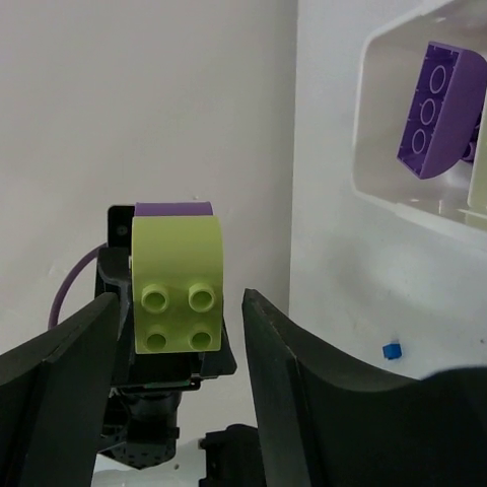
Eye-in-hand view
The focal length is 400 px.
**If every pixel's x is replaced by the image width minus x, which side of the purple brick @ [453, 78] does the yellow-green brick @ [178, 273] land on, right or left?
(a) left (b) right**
(b)

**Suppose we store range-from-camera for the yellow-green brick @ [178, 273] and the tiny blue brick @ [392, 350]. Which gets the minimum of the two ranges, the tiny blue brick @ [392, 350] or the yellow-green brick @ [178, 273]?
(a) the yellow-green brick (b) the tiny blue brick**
(a)

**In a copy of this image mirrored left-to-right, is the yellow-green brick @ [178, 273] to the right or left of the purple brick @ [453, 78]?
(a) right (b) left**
(a)

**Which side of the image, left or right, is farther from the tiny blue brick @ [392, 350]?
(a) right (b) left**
(b)

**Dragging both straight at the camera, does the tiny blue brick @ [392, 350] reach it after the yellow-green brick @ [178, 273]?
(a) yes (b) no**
(a)

